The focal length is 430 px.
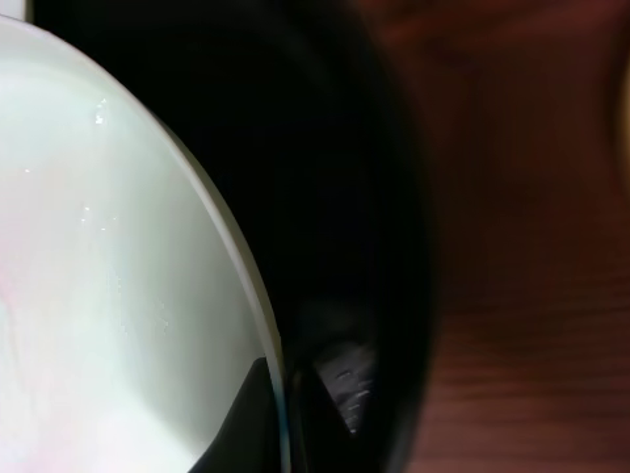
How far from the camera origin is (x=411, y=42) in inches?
7.22

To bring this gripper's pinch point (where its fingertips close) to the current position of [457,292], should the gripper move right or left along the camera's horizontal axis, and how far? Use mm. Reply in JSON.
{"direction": "right", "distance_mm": 65}

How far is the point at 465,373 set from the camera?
168 millimetres

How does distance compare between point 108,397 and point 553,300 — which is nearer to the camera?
point 108,397

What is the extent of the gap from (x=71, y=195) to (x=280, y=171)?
0.084 m

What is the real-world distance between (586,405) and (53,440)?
18.5 centimetres

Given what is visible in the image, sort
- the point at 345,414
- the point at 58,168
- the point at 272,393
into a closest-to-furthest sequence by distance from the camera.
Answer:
the point at 272,393 → the point at 58,168 → the point at 345,414

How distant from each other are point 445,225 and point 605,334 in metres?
0.070

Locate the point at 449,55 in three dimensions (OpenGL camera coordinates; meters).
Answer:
(0.055, 0.075, -0.182)

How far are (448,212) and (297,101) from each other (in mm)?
77

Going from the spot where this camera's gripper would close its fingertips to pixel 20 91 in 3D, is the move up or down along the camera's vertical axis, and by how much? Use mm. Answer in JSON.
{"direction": "up", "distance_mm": 76}

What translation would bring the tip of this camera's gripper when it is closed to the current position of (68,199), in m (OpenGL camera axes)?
(-0.060, 0.045, -0.020)

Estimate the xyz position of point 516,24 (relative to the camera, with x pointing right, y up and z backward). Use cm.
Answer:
(8.2, 8.7, -18.3)

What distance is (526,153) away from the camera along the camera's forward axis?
17.7 cm

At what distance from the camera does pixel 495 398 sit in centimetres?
16.7

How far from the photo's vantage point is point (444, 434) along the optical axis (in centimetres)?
16.6

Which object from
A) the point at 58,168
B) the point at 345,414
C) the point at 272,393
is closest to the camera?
the point at 272,393

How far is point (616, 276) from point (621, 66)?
83mm

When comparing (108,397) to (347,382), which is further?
(347,382)

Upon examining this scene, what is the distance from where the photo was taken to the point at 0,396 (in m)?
0.127

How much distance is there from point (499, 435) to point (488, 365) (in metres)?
0.025

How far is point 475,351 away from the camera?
0.169 meters

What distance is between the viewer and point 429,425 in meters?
0.167

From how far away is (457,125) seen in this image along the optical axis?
0.586 ft

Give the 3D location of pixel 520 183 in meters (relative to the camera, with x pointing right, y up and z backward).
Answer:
(0.080, 0.021, -0.176)

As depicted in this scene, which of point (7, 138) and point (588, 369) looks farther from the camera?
point (588, 369)

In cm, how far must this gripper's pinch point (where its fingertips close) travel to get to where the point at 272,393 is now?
1.9
